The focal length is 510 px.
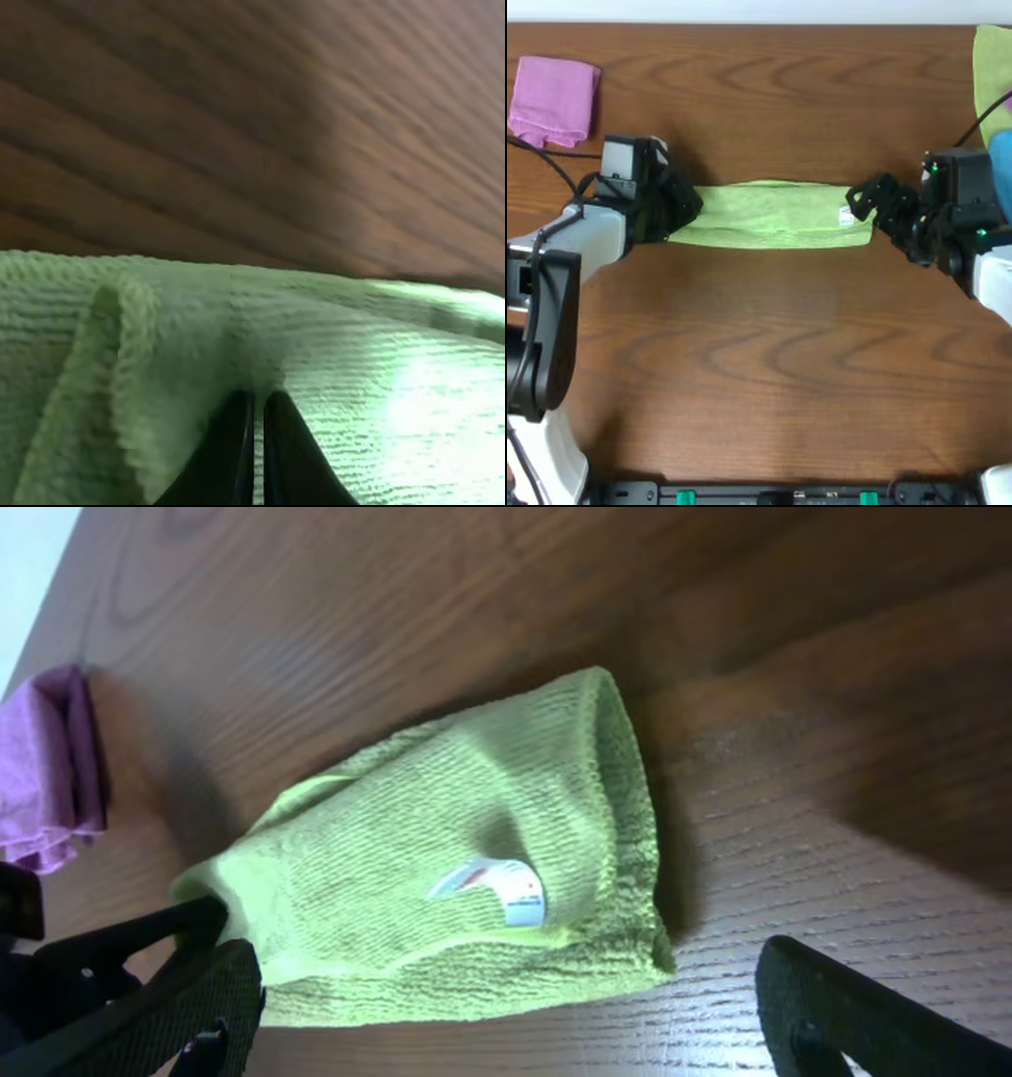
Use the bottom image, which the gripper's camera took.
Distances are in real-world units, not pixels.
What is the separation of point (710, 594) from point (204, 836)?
314 mm

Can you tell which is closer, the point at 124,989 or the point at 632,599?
the point at 632,599

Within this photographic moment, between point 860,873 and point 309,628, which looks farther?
point 309,628

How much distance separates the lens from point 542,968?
151 mm

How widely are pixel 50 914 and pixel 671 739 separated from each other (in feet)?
2.35

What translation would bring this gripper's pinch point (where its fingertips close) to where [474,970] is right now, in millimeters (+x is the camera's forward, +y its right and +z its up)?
(76, -9, -25)

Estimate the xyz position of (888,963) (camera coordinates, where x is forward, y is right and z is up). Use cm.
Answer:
(11.8, 9.0, -4.0)

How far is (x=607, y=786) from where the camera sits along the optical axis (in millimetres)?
136

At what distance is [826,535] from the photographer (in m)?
0.12

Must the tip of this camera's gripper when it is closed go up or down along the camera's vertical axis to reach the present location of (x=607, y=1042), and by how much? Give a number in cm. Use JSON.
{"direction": "down", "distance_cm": 4.6}

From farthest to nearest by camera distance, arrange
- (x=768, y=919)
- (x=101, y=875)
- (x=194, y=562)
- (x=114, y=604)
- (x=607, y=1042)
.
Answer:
(x=101, y=875) → (x=114, y=604) → (x=194, y=562) → (x=607, y=1042) → (x=768, y=919)

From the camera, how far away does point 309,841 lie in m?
0.20

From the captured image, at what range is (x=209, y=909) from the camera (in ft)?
0.92

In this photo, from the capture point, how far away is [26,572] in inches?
18.12

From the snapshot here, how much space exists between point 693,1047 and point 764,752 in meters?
0.09

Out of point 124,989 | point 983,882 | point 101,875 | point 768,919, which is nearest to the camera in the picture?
point 983,882

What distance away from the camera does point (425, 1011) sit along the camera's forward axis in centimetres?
18.8

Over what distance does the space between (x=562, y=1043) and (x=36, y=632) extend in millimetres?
628

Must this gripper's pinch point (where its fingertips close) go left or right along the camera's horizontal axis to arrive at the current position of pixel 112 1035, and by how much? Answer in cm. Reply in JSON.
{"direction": "left", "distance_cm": 4.9}

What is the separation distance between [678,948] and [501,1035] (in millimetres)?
80

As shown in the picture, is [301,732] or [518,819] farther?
[301,732]

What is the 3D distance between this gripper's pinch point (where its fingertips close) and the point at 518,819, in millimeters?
54

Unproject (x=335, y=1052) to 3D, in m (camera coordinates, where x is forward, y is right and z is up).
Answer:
(0.256, -0.083, -0.132)

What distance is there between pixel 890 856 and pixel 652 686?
0.229 ft

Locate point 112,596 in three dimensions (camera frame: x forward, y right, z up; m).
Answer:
(0.374, -0.286, 0.142)

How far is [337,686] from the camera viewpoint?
0.23m

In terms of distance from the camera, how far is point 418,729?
0.630 feet
